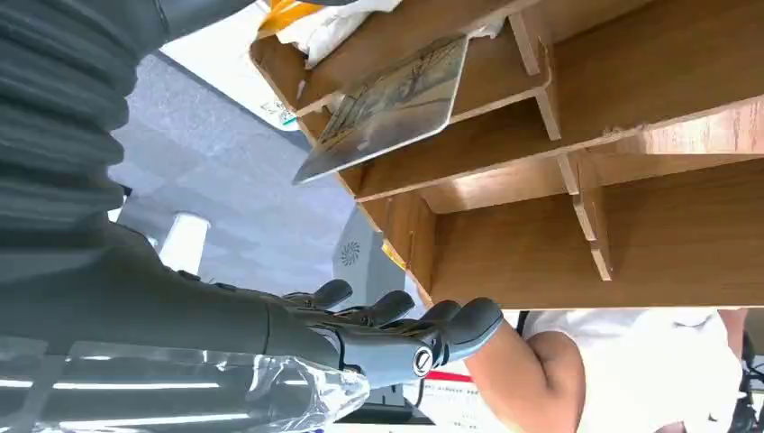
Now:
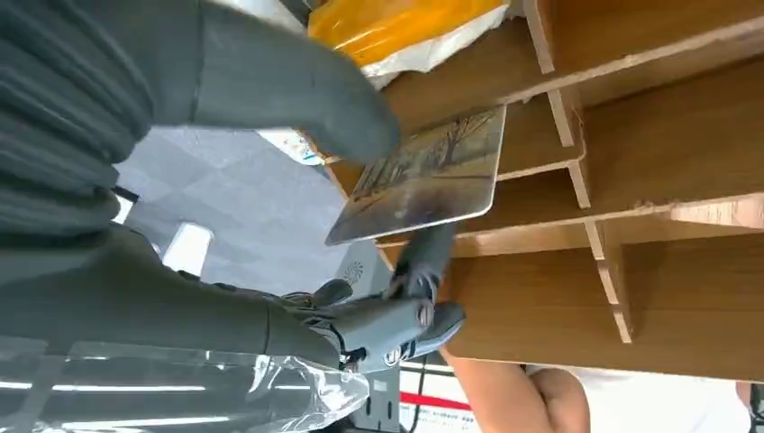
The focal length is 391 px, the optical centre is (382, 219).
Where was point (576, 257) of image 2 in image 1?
[555, 203]
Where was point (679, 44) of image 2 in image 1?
out of view
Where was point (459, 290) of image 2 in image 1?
[444, 247]
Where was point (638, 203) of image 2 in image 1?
[606, 129]
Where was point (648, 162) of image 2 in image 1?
[616, 89]
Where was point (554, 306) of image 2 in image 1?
[536, 252]
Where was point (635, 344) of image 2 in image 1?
[615, 281]
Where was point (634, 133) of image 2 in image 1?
[603, 62]
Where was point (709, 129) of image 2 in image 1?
[676, 50]
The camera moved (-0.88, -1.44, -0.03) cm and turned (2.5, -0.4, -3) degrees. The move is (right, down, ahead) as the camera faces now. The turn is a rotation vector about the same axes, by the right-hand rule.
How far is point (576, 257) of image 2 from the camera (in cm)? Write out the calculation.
Same point in image 1: (555, 203)
Lens distortion: small
Without the rotation = (555, 203) rotated by (-2.5, 0.4, 3) degrees = (558, 229)
Shift in y = 229 - 257 = -28 px
Pixels from centre = 229 - 219 = 10 px
Depth = (focal length * move down - pixels from centre * move ahead) / shift = (391 * (-1.44) - 10 * (-0.03)) / (-28) = (-563.04 - (-0.3)) / (-28) = -562.74 / (-28) = 20.1 cm
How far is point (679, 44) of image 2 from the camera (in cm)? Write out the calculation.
Same point in image 1: out of view, so can't triangulate
Estimated depth ~ 9.6 cm
